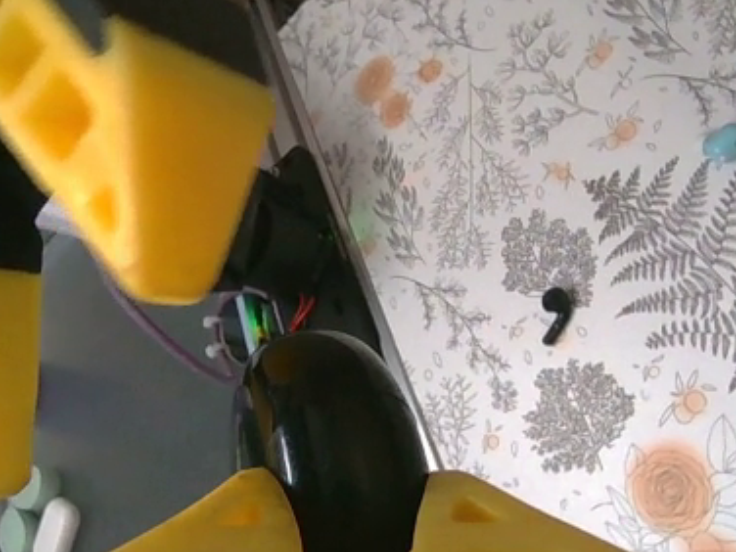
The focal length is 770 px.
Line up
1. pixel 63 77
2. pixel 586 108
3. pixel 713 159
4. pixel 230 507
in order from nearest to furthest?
pixel 230 507 < pixel 63 77 < pixel 713 159 < pixel 586 108

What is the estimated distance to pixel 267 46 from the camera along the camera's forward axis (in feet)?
2.28

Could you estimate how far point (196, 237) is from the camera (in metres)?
0.11

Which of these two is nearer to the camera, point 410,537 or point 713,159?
point 410,537

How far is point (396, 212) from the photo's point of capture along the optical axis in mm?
540

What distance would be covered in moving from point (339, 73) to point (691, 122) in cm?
30.2

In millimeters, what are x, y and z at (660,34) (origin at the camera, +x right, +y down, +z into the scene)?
(169, -140, 436)

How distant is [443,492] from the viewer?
0.09m

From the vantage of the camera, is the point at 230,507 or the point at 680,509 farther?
the point at 680,509

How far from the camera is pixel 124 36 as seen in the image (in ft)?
0.33

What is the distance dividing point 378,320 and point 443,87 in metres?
0.17

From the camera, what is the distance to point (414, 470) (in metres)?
0.09

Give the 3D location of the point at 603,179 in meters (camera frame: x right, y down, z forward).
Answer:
(0.135, -0.056, 0.438)

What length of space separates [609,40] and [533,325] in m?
0.18

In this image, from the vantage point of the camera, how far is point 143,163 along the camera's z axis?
103 mm

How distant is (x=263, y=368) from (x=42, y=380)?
80.6 cm

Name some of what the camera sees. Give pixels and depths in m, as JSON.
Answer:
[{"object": "turquoise earbud", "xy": [727, 141], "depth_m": 0.384}, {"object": "case", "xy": [335, 433], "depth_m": 0.089}]

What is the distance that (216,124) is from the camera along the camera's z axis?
0.11 m
